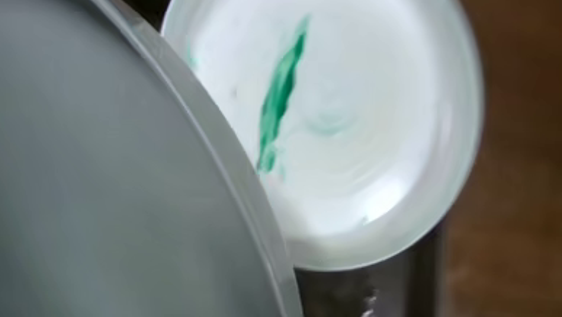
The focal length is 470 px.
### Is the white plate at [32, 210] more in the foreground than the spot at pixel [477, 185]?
yes

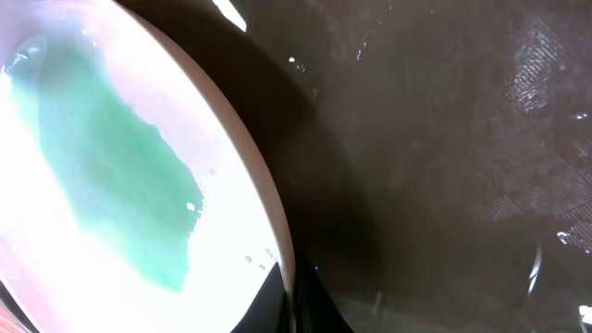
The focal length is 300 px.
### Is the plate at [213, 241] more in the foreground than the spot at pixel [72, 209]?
yes

